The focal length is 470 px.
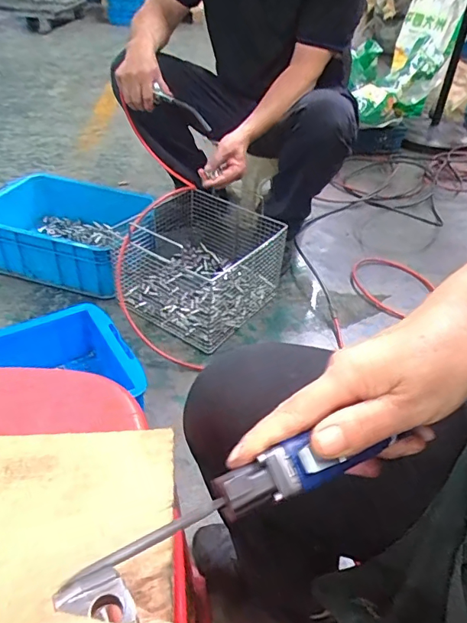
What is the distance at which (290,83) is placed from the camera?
3.500ft

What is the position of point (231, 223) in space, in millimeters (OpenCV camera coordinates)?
(-4, -237, 1263)

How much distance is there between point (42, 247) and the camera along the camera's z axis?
45.63 inches

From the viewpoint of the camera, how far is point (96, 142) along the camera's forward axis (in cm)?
214.1

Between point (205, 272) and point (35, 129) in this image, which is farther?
point (35, 129)

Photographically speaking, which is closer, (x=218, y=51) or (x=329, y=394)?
(x=329, y=394)

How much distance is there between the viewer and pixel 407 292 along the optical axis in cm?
126.5

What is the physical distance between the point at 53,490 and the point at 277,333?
89.6cm

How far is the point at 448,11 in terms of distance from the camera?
2219mm

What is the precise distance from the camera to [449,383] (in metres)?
0.24

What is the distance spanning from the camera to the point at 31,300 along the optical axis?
3.885 ft

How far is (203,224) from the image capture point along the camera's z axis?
1.28 meters

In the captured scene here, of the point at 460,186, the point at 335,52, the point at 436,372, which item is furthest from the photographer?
the point at 460,186

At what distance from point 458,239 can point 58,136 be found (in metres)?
1.78

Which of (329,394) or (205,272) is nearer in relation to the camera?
(329,394)

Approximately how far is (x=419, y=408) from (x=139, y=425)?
0.553 ft

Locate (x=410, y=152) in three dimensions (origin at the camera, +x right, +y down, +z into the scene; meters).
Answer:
(0.770, -0.689, 2.025)

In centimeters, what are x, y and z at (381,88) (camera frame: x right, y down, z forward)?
(64.8, -97.4, 203.8)

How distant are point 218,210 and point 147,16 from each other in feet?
1.52

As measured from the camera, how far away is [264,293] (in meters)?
1.22

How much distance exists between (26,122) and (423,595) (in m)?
2.56

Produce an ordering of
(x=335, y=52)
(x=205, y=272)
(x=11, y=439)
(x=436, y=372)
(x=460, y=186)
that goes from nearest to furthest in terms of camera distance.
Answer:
(x=436, y=372) < (x=11, y=439) < (x=335, y=52) < (x=205, y=272) < (x=460, y=186)

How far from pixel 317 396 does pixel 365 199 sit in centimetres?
160.4
